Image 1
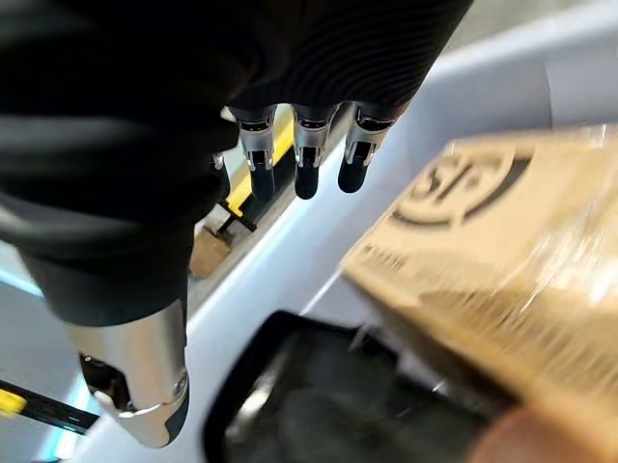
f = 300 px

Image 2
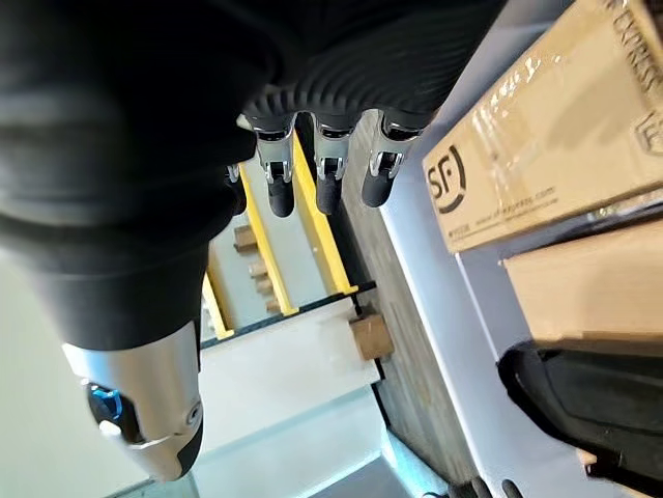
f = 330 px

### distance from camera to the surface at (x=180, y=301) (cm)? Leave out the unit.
6.5

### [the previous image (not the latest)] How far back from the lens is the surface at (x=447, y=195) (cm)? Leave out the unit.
25.1

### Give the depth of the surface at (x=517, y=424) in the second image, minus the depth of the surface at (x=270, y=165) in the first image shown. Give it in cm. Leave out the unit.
34.4

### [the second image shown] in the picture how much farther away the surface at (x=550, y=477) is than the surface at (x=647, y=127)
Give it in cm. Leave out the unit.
21.3

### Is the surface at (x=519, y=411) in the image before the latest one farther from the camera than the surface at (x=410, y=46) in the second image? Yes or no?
Yes.

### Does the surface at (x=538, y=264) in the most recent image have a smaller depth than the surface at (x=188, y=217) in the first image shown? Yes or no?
No.

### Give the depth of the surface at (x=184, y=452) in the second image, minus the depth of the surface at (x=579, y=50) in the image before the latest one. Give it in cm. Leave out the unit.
-11.5

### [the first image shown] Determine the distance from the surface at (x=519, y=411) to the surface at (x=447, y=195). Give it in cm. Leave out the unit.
16.2

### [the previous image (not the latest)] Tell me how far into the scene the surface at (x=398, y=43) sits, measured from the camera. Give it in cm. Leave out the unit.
6.9

